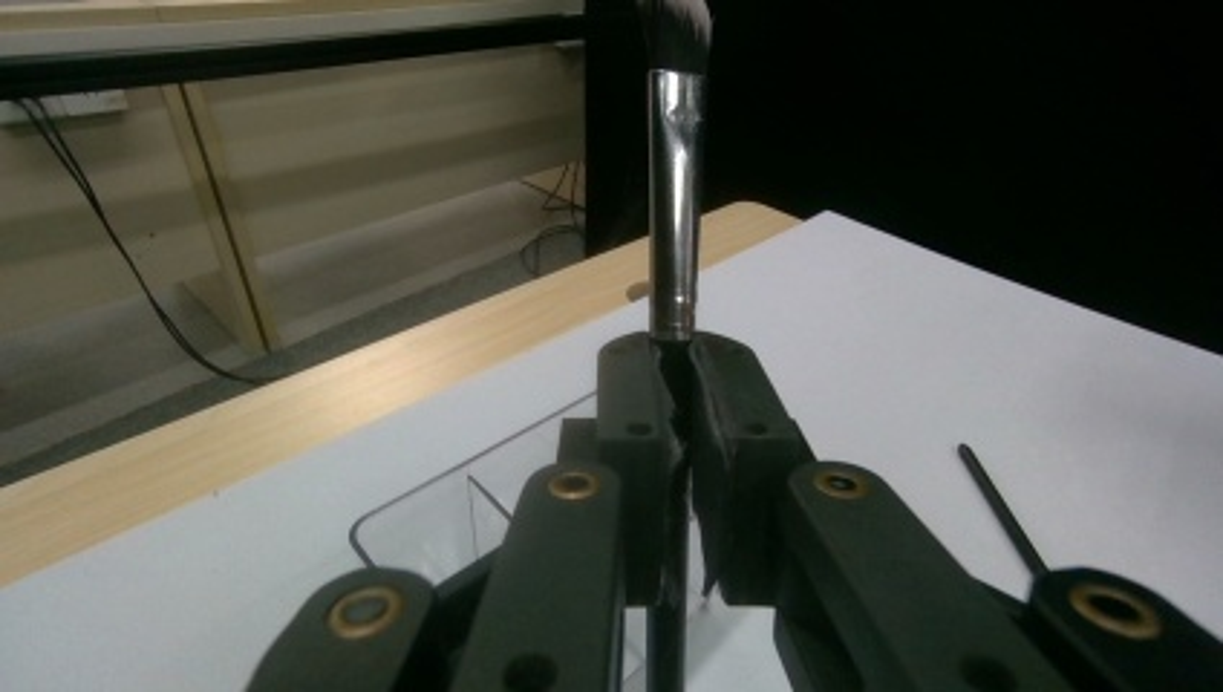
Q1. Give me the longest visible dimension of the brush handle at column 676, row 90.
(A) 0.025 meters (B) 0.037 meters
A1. B

